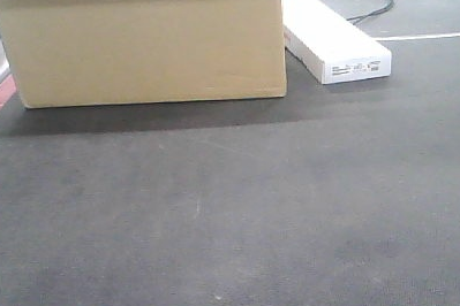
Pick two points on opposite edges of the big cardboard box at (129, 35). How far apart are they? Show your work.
Actual span ≈ 44.2 cm
Endpoints: (3, 41), (281, 28)
Apparent span = sqrt((281 - 3)^2 + (41 - 28)^2) = 278 px
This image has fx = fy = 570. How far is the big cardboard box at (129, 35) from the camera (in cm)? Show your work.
Distance from the camera = focal length * actual span / apparent span = 570 * 44.2 / 278 = 90.6 cm
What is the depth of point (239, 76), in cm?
98.1
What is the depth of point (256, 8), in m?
0.92
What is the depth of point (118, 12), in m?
0.90
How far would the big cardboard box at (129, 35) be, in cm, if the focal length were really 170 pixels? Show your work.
Distance from the camera = focal length * actual span / apparent span = 170 * 44.2 / 278 = 27.0 cm
